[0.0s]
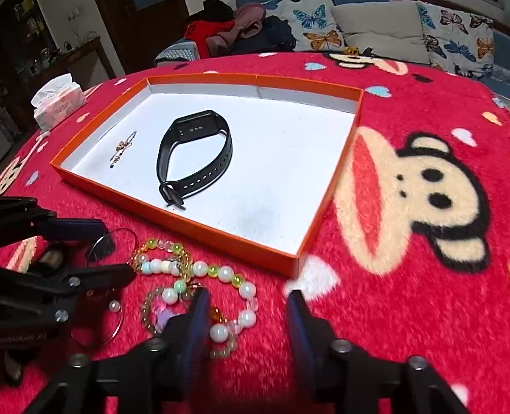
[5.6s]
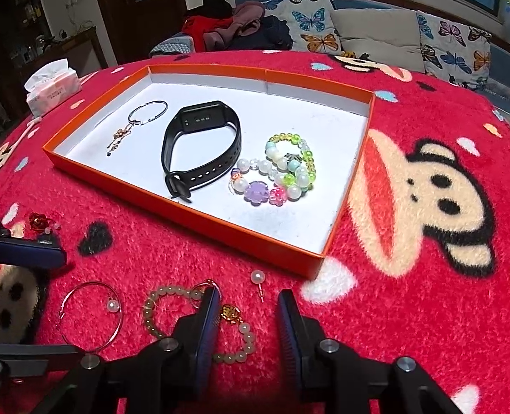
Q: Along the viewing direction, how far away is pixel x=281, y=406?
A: It's about 9.7 cm away.
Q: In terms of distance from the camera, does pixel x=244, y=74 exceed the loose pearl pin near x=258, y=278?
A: yes
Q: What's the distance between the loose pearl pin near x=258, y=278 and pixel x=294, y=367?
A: 7.0 cm or so.
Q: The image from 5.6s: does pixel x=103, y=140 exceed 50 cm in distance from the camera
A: no
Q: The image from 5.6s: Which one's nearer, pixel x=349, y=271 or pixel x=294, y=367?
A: Pixel x=294, y=367 sits closer.
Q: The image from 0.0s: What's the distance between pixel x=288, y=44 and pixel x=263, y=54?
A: roughly 100.7 cm
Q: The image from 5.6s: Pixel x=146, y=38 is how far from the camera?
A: Roughly 197.6 cm from the viewpoint.
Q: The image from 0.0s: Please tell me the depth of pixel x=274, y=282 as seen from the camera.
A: The camera is 14.9 cm from pixel x=274, y=282.
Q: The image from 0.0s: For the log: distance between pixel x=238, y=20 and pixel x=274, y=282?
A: My estimate is 160.8 cm.
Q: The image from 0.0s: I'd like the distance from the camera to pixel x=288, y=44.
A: Estimated at 119.4 cm.
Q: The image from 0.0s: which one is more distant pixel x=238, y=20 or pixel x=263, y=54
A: Farther: pixel x=238, y=20
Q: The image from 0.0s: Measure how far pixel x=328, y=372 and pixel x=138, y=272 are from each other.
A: Estimated: 14.5 cm.
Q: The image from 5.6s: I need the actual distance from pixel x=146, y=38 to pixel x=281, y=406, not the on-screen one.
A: It's about 276.5 cm.
